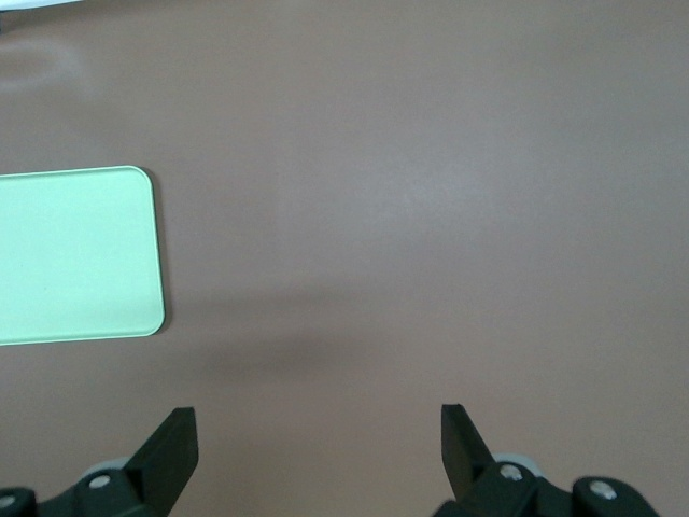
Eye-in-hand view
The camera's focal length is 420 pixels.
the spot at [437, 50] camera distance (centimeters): 62.3
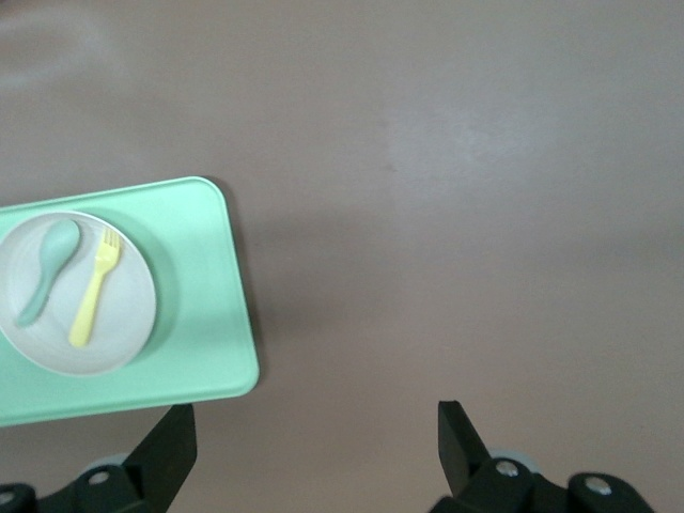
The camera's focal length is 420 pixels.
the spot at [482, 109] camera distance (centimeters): 44.6
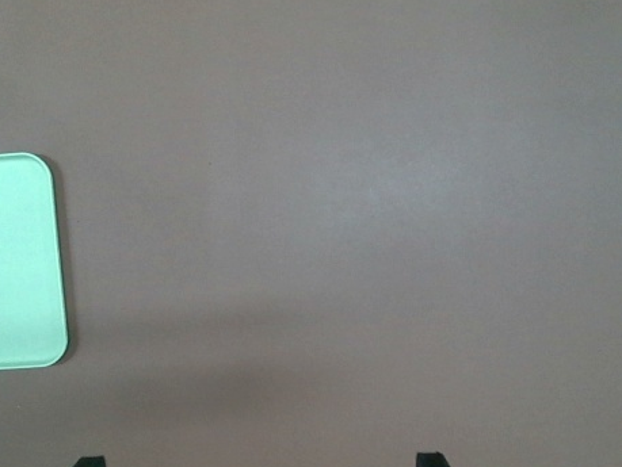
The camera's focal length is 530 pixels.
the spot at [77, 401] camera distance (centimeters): 64.2
